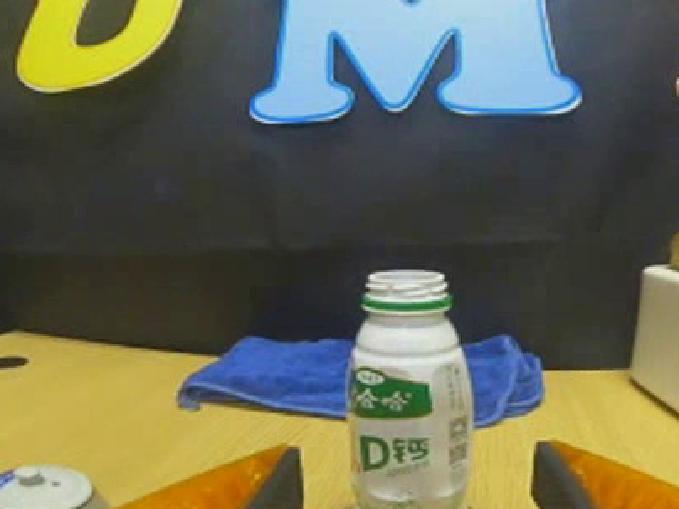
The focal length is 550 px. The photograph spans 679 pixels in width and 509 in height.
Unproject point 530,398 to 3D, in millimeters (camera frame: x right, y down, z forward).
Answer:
(172, 147, 463)

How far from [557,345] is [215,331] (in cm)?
41.4

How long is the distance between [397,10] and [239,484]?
61.2 centimetres

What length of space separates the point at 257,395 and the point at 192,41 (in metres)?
0.501

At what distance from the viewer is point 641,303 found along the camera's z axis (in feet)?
1.544

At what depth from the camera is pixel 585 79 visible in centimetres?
54.0

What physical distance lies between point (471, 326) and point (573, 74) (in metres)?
0.340

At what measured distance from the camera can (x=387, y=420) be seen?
0.770ft

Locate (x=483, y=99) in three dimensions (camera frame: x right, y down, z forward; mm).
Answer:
(153, -195, 571)

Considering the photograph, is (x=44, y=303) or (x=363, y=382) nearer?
(x=363, y=382)

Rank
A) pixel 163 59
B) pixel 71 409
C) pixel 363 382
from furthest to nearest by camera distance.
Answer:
pixel 163 59
pixel 71 409
pixel 363 382

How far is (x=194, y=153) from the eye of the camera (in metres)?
0.660

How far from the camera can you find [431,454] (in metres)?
0.235

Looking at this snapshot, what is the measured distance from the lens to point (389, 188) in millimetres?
607

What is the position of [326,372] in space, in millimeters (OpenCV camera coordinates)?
(-13, 127, 524)

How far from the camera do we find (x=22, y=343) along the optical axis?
0.736 meters

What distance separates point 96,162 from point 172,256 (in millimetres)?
201

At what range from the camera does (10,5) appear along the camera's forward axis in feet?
2.493

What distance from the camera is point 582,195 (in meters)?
0.550

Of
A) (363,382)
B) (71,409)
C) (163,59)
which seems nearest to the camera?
(363,382)

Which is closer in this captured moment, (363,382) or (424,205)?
(363,382)

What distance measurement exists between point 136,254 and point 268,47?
34.2cm

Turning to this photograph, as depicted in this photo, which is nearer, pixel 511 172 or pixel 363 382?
pixel 363 382
